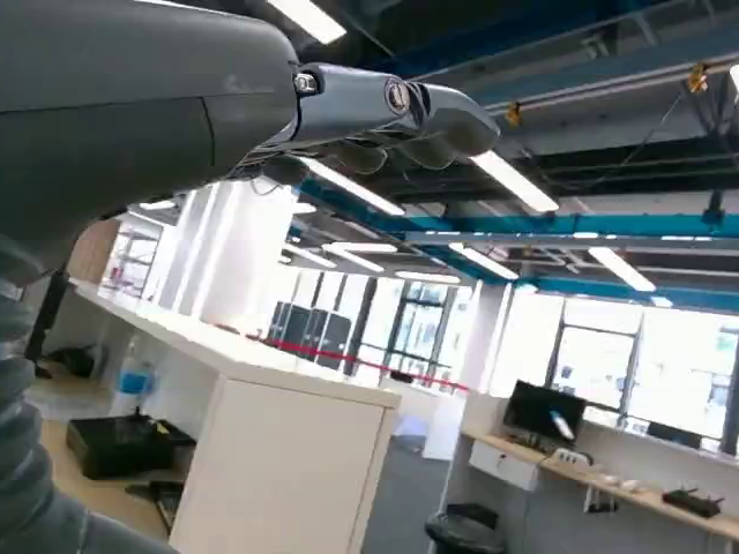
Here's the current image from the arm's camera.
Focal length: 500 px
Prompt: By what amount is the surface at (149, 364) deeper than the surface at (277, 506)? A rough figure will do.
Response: Roughly 567 mm.

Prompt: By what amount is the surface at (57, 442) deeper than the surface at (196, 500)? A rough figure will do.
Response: Roughly 415 mm.

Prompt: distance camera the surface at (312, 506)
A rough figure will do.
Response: Roughly 460 mm.

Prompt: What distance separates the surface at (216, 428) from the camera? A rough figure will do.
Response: Roughly 404 mm.

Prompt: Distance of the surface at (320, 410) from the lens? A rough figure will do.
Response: Roughly 460 mm.

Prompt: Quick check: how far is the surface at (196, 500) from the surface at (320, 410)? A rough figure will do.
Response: Roughly 126 mm.

